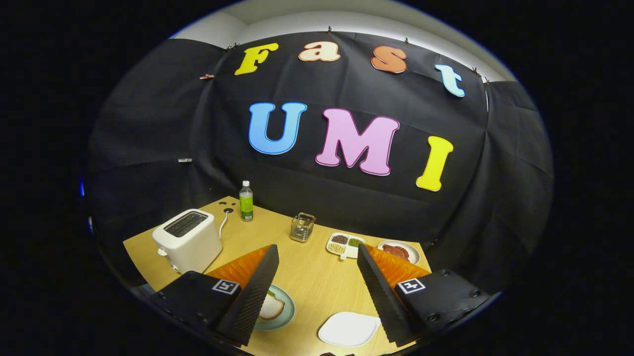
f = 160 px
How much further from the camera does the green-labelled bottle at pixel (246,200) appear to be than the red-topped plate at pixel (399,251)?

approx. 4.2 inches

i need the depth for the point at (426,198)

approx. 27.5 inches

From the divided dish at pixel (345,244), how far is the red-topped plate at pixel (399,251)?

approx. 9.1 inches

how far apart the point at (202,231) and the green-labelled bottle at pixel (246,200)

approx. 13.1 inches

